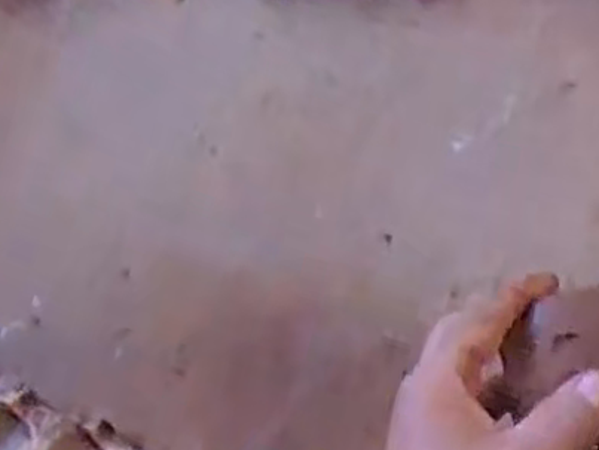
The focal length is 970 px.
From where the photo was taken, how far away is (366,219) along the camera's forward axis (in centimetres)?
90.5

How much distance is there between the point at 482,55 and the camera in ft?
3.279

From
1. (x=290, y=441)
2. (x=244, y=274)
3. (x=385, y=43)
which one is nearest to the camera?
(x=290, y=441)

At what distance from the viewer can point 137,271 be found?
926 mm

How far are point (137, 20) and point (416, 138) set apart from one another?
1.218 feet

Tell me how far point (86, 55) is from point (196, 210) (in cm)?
24.9

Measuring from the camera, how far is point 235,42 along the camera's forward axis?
1067 millimetres

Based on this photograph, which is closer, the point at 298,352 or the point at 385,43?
the point at 298,352

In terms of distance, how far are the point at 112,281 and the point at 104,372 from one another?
86 mm

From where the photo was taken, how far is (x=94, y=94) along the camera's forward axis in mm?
1041

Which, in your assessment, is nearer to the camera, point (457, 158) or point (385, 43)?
point (457, 158)

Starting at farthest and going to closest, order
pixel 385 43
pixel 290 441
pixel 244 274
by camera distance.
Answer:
pixel 385 43
pixel 244 274
pixel 290 441

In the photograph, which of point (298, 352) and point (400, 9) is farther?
point (400, 9)

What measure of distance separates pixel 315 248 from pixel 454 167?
0.513ft

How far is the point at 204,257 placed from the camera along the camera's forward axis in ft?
3.042

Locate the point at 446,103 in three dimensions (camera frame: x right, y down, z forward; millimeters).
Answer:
(148, -122, 962)

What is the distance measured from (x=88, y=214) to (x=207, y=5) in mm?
304

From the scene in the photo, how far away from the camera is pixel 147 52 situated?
1068 millimetres

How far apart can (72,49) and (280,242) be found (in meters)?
0.350

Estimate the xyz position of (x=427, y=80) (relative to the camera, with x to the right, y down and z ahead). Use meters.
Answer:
(0.130, -0.147, 0.975)

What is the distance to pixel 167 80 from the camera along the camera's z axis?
1043 mm

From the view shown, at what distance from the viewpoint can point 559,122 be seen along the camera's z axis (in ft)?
3.133

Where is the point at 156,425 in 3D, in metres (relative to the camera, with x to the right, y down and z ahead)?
(-0.122, 0.172, 0.860)
